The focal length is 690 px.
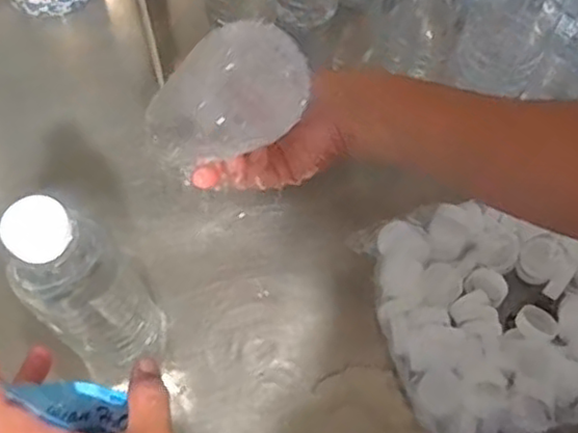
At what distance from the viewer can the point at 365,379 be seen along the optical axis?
50.6 centimetres

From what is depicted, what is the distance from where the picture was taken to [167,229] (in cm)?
55.5

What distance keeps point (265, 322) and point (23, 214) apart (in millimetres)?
239

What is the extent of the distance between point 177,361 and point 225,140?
0.223 metres

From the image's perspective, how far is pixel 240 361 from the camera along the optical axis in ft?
1.674

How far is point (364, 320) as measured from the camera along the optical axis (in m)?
0.529

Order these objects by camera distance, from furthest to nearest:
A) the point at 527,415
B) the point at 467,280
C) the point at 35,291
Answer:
the point at 467,280 → the point at 527,415 → the point at 35,291

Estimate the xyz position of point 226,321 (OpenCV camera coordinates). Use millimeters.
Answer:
(-48, 80, 525)

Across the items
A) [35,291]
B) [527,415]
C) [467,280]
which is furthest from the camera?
[467,280]

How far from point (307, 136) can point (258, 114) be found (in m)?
0.123

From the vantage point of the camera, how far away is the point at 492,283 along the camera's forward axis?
1.706 ft

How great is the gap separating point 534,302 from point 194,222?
27.8 centimetres

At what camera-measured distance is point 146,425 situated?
345mm

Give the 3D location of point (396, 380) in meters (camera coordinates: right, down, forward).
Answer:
(0.080, 0.122, 0.504)

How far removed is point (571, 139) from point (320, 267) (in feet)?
0.767

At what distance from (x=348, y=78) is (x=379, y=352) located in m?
0.209

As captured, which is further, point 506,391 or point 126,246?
point 126,246

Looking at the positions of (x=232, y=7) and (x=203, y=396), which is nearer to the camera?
(x=203, y=396)

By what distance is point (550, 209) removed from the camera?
15.33 inches

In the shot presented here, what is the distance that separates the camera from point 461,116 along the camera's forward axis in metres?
0.400

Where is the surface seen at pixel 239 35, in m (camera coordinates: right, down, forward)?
(-0.023, -0.086, 0.328)

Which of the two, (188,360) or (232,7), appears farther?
(232,7)

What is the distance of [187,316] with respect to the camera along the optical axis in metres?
0.527
